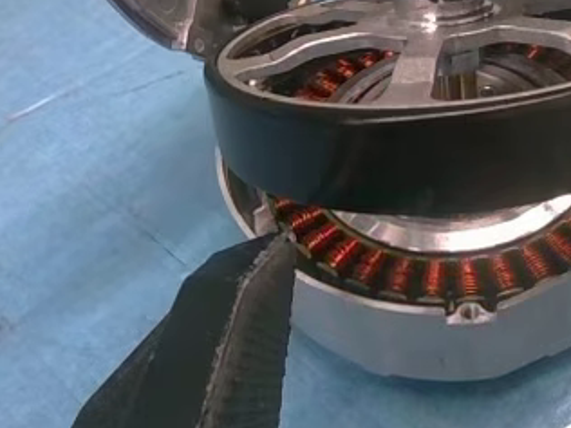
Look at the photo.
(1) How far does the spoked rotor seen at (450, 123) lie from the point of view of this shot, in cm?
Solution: 8.8
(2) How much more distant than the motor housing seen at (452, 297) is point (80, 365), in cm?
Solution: 3.9
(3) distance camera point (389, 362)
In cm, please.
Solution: 12.6
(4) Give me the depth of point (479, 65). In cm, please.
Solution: 12.8
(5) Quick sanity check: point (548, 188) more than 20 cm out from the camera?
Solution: No.
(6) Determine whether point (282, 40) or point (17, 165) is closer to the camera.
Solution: point (282, 40)
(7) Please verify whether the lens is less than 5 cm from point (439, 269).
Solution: No.
